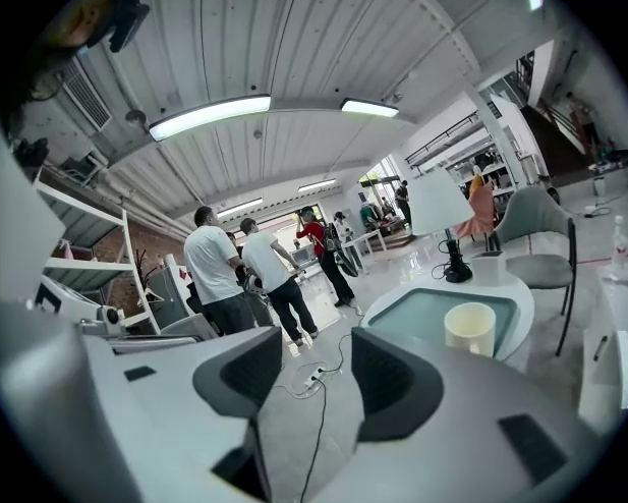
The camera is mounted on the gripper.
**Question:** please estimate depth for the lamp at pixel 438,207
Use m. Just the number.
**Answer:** 0.37

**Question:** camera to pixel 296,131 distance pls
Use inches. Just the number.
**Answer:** 87

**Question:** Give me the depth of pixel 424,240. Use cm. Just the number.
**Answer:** 329

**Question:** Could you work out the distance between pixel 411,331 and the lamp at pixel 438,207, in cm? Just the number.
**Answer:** 35

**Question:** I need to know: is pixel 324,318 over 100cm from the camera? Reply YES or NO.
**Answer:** YES

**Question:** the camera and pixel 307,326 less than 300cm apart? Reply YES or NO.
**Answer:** YES

